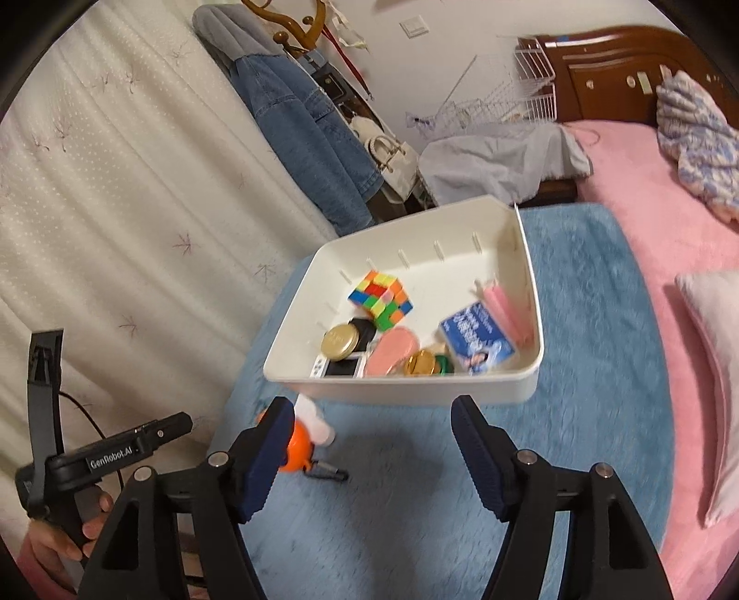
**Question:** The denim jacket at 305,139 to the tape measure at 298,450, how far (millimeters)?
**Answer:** 725 millimeters.

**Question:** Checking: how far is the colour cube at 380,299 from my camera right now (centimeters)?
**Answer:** 34.9 centimeters.

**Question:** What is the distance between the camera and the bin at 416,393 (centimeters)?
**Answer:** 24.9 centimeters.

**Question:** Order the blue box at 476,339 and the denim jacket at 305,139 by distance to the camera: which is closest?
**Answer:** The blue box.

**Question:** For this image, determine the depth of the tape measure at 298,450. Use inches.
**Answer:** 11.6 inches.

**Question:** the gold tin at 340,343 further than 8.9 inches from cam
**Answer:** Yep.

